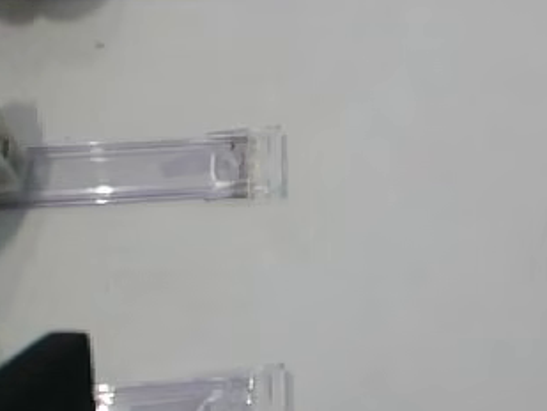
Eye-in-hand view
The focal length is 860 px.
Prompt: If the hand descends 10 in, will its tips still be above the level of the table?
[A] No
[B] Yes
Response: [A]

